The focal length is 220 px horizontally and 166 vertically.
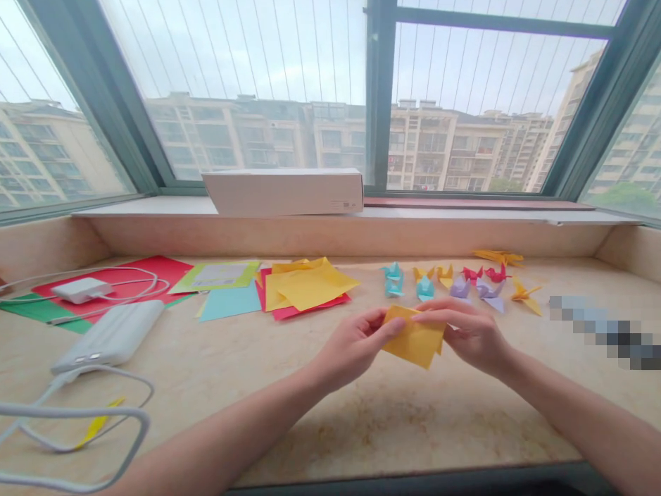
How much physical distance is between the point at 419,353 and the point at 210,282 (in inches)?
19.84

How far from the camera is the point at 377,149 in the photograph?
72.1 centimetres

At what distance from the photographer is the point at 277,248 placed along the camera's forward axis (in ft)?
2.312

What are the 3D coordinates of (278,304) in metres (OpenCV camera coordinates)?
(-0.090, 0.145, 0.466)

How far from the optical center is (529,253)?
584 millimetres

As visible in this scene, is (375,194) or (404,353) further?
(375,194)

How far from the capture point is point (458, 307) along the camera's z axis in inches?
9.43

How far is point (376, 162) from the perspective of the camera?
740 millimetres

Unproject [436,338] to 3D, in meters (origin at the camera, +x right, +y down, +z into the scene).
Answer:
(0.123, 0.139, 0.237)

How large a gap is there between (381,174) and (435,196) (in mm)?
229

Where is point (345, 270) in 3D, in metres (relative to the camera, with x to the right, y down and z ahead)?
(0.047, 0.079, 0.607)

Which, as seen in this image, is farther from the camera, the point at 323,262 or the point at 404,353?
the point at 323,262

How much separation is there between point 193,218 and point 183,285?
0.226 m

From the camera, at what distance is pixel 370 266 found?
1.991 ft

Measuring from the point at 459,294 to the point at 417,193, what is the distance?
55.0cm

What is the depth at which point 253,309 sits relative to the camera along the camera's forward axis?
1.559 feet

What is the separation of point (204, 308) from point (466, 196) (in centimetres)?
89.3

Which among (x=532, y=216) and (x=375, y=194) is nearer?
(x=532, y=216)

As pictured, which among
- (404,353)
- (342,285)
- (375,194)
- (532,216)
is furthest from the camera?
(375,194)

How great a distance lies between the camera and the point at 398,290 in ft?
1.486

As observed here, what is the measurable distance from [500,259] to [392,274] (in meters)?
0.349

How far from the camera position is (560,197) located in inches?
27.16

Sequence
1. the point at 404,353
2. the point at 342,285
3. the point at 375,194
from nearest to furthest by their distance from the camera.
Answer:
the point at 404,353 → the point at 342,285 → the point at 375,194
